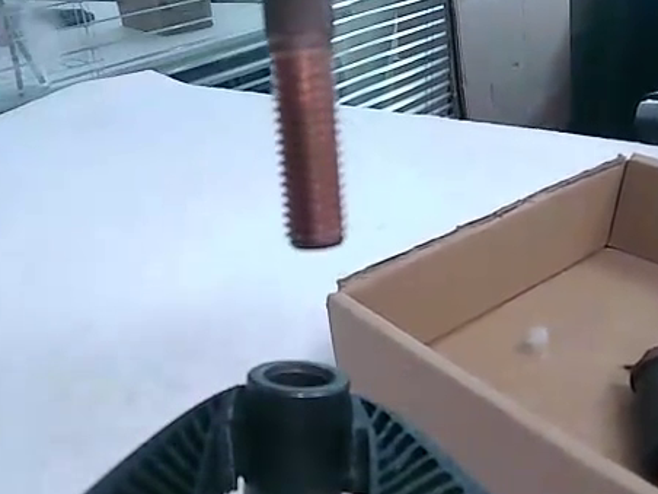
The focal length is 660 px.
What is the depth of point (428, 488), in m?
0.098
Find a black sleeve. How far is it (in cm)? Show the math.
Pixel: (294, 464)
Opposite edges: (236, 468), (351, 468)
Size in the image = 351 - 236 = 115 px
Real size ~ 2.1 cm
Distance = focal length * real size / size in the image = 660 * 2.1 / 115 = 12.1 cm
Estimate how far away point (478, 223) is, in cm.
24.2
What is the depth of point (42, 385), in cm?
27.5
